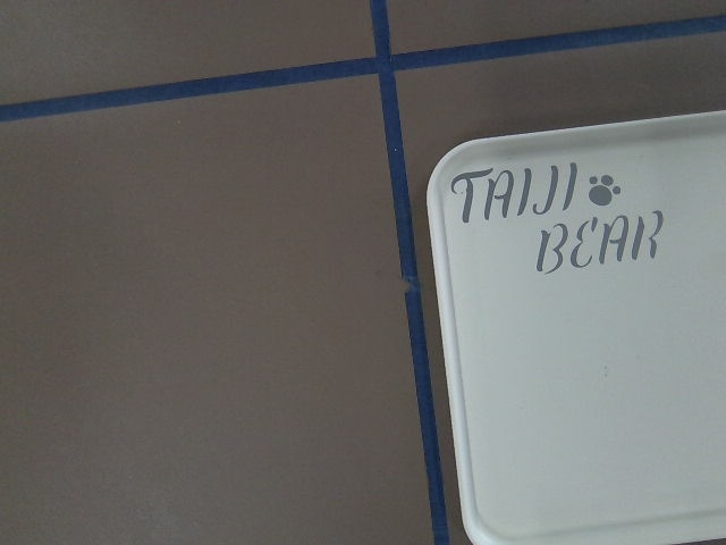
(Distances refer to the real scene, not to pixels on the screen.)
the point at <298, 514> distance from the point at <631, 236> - 278 mm
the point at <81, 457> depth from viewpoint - 343 mm
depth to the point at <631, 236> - 330 mm
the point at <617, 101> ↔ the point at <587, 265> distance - 102 mm
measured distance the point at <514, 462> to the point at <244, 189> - 245 mm
